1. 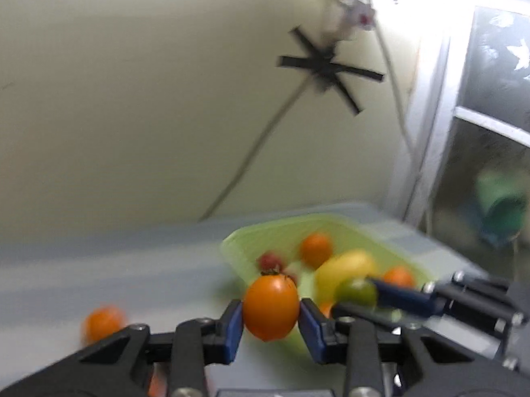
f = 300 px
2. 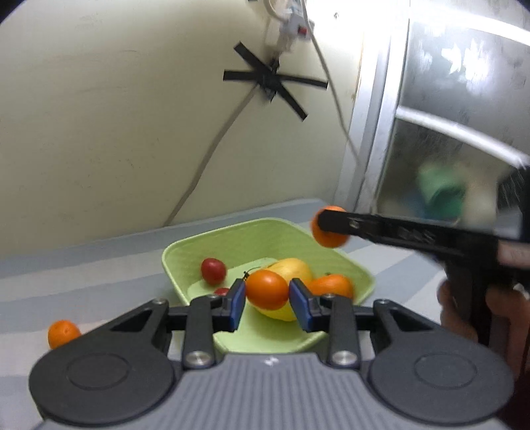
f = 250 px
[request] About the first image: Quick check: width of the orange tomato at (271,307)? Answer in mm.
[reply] 27
